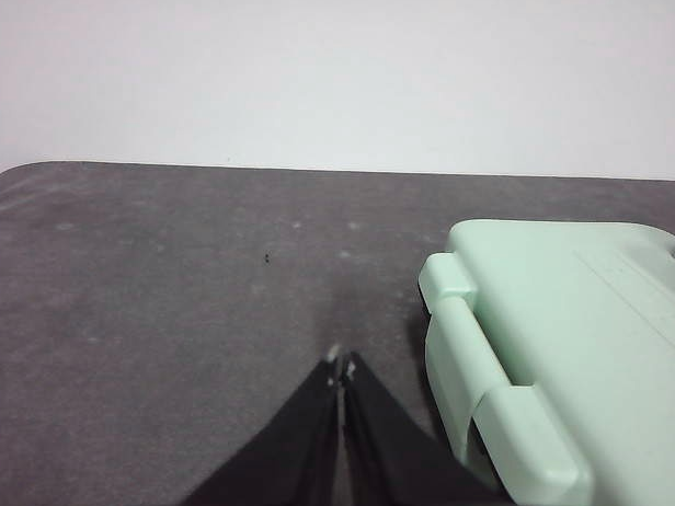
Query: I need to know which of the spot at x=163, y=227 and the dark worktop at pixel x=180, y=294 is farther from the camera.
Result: The spot at x=163, y=227
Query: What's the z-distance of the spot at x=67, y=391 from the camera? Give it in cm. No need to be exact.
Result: About 31 cm
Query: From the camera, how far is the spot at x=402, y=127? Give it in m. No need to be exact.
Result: About 0.70 m
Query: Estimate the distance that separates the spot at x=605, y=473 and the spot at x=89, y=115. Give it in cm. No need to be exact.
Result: About 69 cm
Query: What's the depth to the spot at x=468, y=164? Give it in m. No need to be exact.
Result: About 0.74 m
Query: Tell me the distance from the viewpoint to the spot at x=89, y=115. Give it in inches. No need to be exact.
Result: About 26 in
